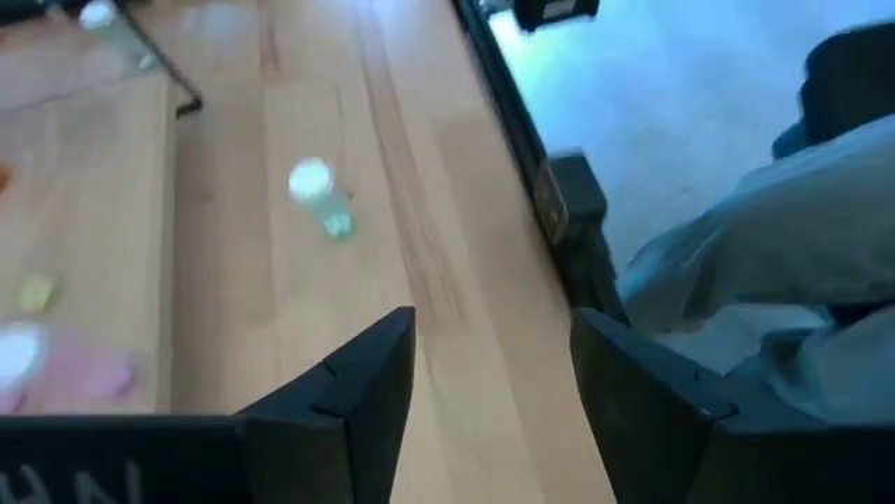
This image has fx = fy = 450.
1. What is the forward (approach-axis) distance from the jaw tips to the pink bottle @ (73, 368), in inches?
5.0 inches.
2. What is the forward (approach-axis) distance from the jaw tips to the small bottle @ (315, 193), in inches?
7.1 inches.
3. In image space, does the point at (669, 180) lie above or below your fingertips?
Above.
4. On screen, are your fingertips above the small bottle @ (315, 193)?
No.
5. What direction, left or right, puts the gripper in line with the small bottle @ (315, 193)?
Left.
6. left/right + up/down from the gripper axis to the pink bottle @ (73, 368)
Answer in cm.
Left: 23.4 centimetres / down: 9.7 centimetres.
